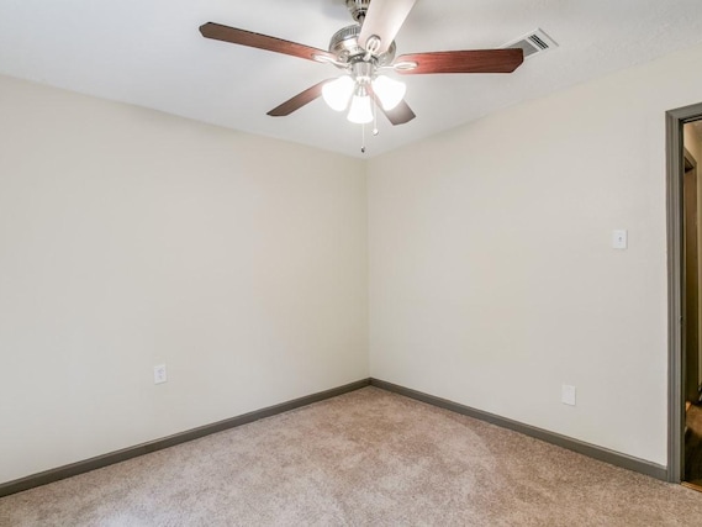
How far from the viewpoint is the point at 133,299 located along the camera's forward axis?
2432 mm

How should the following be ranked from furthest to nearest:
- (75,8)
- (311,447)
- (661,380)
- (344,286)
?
(344,286) > (311,447) > (661,380) > (75,8)

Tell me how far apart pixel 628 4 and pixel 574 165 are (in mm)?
939

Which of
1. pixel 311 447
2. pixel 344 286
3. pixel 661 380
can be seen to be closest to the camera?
pixel 661 380

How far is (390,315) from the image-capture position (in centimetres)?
359

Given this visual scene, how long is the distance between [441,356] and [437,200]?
4.28 ft

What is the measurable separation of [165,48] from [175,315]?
1.64 meters

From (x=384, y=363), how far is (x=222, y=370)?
1.55 meters

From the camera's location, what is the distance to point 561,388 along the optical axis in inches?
94.8

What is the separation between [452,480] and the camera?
2058 mm

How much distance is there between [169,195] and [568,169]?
264 centimetres

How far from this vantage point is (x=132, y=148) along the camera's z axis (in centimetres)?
243

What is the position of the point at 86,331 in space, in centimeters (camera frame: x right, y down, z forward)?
(-160, 41, 226)

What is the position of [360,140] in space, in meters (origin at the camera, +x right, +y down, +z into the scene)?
(0.08, -1.06, 3.21)

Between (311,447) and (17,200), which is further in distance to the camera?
(311,447)

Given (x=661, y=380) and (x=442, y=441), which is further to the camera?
(x=442, y=441)

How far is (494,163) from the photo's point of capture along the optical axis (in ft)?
8.96

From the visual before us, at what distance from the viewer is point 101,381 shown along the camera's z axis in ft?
7.56

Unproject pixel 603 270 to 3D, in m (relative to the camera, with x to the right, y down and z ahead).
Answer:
(1.50, 0.04, 2.22)

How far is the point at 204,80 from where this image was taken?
7.01ft

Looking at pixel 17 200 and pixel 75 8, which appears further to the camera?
pixel 17 200

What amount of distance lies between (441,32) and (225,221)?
1917mm

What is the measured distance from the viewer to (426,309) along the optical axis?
3.25 m
